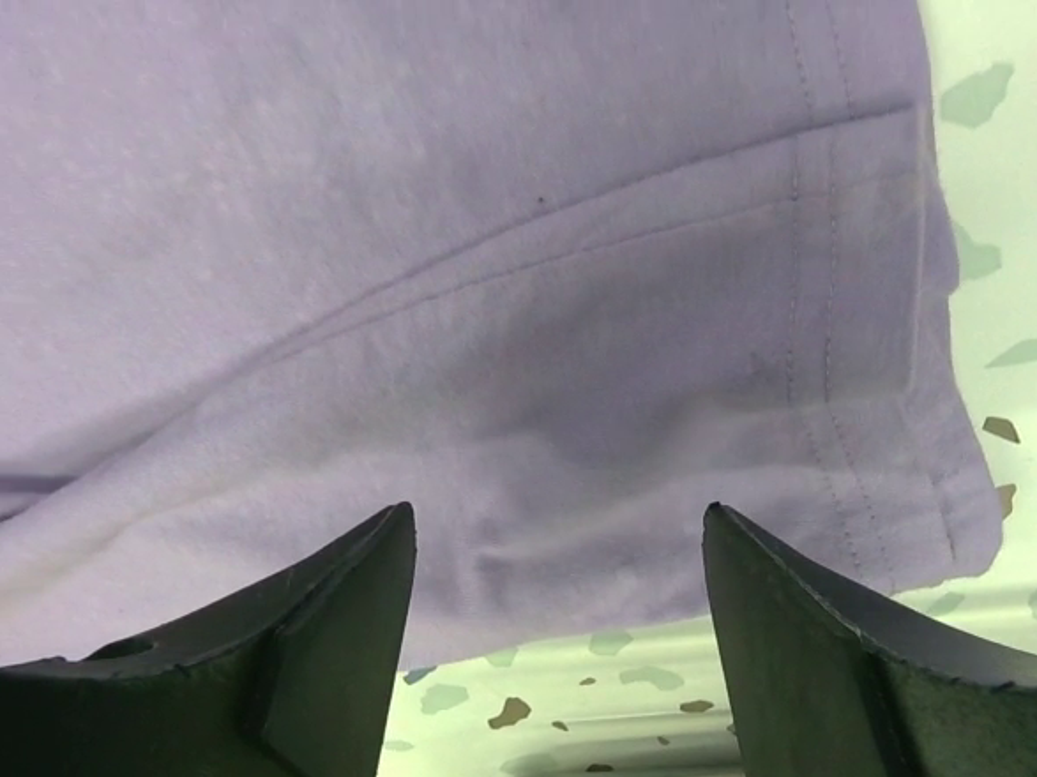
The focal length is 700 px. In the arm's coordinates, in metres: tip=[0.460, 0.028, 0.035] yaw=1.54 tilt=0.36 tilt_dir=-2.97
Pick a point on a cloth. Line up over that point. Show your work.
Cloth: pixel (559, 274)
Spot straight below the gripper: (564, 466)
Offset right in the image ~ 0.000 m
Offset up in the image ~ 0.048 m
Image right, in the arm's axes = (cos(yaw), sin(yaw)) = (cos(1.54), sin(1.54)) = (0.031, 1.000)
Image up, in the arm's axes = (-sin(yaw), cos(yaw)) = (-1.000, 0.031)
Move = offset right * image right + offset up * image up = 0.000 * (0.031, 1.000) + 0.048 * (-1.000, 0.031) = (-0.048, 0.001) m
Goal = tip + move = (0.460, 0.028) + (-0.048, 0.001) = (0.412, 0.029) m
Length of the move = sqrt((-0.048)**2 + 0.001**2) = 0.048 m
Lined up before moving (within 0.02 m)? 0.048 >= 0.02, so no
